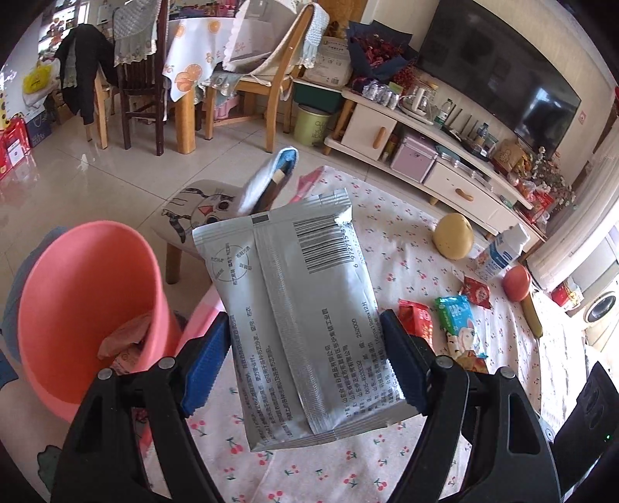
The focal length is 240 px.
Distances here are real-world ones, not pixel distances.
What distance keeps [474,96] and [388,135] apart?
71.9 cm

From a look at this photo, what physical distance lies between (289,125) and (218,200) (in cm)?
114.1

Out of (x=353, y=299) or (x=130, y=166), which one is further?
(x=130, y=166)

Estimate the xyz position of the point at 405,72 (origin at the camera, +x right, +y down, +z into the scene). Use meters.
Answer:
(0.603, -1.091, 1.029)

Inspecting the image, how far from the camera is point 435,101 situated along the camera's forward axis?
1133 mm

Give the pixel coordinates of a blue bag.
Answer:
(271, 182)

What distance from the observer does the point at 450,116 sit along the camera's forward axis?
3.866 feet

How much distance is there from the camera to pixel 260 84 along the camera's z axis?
98.8 cm

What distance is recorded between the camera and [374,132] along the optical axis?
3.917 ft

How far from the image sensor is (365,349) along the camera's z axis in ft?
0.337

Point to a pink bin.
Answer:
(85, 310)

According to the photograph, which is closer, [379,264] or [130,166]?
[379,264]

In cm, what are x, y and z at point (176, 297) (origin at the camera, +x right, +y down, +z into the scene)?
(-42.2, 14.5, 68.2)

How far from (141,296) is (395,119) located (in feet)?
4.476

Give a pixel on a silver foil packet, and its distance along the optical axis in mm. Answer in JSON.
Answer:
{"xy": [294, 310], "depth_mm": 109}

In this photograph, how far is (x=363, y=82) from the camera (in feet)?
3.441

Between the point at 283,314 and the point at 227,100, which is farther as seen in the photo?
the point at 227,100

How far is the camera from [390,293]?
0.309 m

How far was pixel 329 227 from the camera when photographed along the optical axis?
0.415 ft

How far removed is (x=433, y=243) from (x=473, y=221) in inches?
57.25
